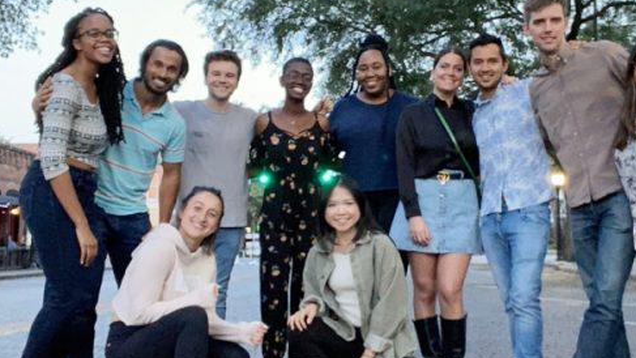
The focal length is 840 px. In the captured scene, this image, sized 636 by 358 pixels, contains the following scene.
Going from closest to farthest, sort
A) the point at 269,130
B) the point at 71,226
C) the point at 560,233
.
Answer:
the point at 71,226, the point at 269,130, the point at 560,233

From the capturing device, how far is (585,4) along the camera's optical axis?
2352 centimetres

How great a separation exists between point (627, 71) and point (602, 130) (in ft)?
1.05

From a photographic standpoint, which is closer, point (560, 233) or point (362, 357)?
point (362, 357)

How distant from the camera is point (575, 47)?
4.52 m

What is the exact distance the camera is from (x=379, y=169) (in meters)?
5.22

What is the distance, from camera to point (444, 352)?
5.00 metres

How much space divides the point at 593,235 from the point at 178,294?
2190 mm

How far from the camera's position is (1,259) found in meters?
30.6

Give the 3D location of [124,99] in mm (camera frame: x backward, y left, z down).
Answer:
(-4713, 1063, -433)

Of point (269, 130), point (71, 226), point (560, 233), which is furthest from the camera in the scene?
point (560, 233)

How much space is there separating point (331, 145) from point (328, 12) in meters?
19.8

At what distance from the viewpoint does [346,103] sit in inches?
213

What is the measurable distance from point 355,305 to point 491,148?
119cm

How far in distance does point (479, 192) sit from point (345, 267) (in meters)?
1.01

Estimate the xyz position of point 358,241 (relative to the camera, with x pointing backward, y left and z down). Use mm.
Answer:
(-4551, -221, 337)

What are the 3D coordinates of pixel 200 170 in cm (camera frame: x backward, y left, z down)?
(-533, 73, -5)

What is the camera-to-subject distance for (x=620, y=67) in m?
4.39

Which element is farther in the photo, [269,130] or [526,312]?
[269,130]

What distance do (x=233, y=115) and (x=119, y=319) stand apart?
1684 millimetres

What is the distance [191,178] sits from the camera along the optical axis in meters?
5.31

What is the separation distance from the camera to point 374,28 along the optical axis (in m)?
24.6
